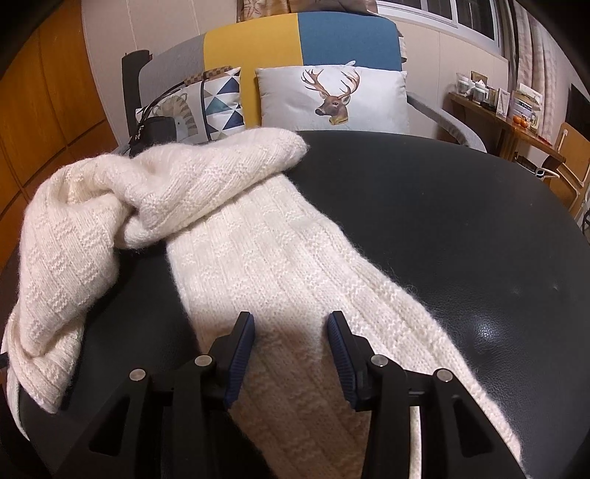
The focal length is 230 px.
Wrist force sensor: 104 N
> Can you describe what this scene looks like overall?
A cream knitted item lies partly bunched up on a black surface, with two dark gripper fingers in the foreground. Behind it is a grey, yellow and blue seat back with cushions, and a wooden desk with various items stands to the right.
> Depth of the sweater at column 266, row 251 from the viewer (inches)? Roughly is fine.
6
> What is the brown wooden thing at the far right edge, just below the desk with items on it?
A wooden chair
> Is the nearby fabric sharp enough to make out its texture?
Yes, the knit is clear
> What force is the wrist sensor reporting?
104 N
